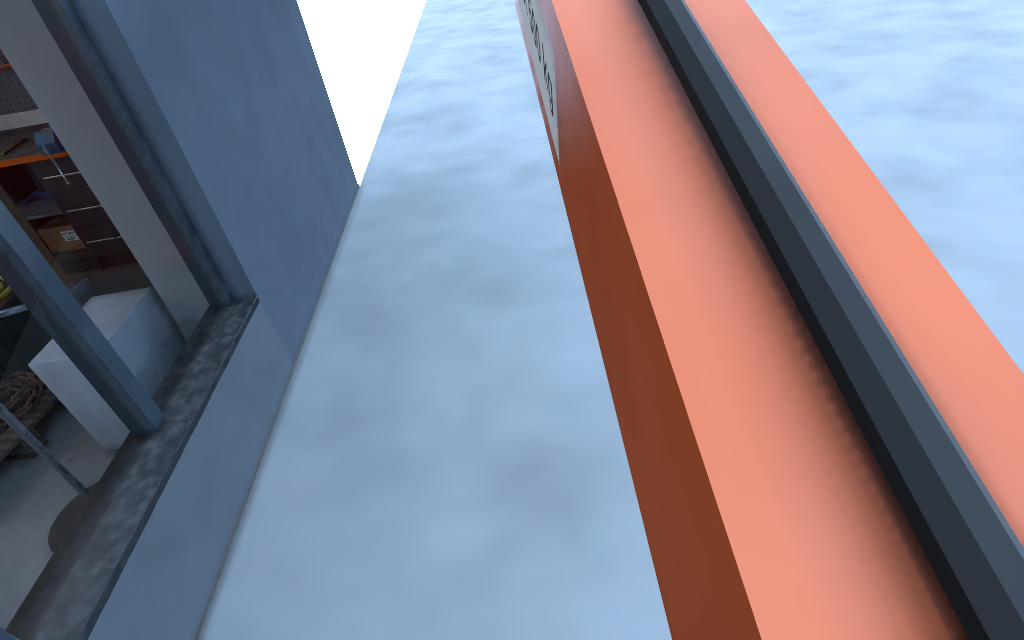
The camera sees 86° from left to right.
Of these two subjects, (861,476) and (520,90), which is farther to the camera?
(520,90)

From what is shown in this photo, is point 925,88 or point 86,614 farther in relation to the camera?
point 925,88

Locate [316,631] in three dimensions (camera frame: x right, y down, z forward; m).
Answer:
(-0.637, 1.015, 1.802)

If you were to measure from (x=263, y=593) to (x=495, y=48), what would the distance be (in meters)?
8.43

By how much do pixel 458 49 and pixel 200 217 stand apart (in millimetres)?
7634

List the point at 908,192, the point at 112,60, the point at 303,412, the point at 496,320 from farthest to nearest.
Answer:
1. the point at 908,192
2. the point at 496,320
3. the point at 303,412
4. the point at 112,60

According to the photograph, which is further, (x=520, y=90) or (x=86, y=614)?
(x=520, y=90)

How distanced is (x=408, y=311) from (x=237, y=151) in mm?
1178

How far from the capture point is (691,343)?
295mm

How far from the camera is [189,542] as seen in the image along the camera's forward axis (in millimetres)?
1877

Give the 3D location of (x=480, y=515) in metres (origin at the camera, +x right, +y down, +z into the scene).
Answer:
(-0.117, 0.727, 2.056)

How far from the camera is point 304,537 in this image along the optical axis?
6.857 ft

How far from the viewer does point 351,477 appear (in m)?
2.29

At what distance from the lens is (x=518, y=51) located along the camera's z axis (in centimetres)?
816.9

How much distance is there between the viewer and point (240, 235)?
2.57 metres

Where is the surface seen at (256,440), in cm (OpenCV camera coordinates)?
(-111.8, 52.7, 241.9)

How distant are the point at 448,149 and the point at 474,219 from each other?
5.159 feet

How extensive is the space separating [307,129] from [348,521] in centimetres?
271.5

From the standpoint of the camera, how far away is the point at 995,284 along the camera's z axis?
2653 mm

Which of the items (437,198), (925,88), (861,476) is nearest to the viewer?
(861,476)

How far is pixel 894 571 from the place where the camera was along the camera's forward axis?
0.23 meters

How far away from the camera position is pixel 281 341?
2819mm

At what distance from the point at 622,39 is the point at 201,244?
2455mm
